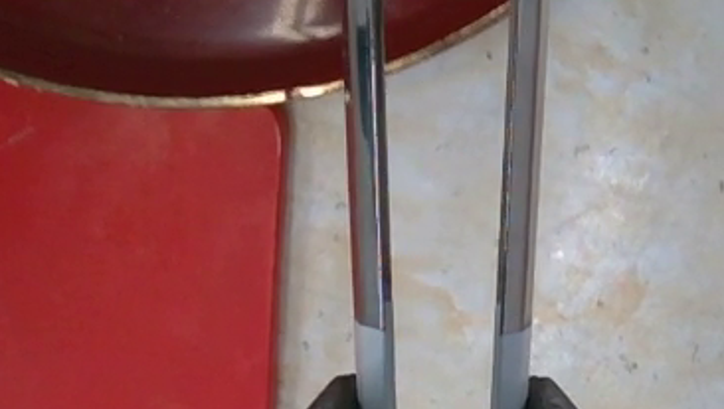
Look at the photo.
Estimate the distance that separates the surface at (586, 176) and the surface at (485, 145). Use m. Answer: Around 0.032 metres.
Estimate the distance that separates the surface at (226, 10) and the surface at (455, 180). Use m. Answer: Around 0.080 metres.
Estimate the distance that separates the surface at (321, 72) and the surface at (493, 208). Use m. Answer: Around 0.067 metres.
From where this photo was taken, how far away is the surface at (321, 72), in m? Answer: 0.232 metres, roughly.
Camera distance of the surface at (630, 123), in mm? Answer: 250 millimetres from the camera.
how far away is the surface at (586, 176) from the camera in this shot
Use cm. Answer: It's roughly 25.4 centimetres from the lens.
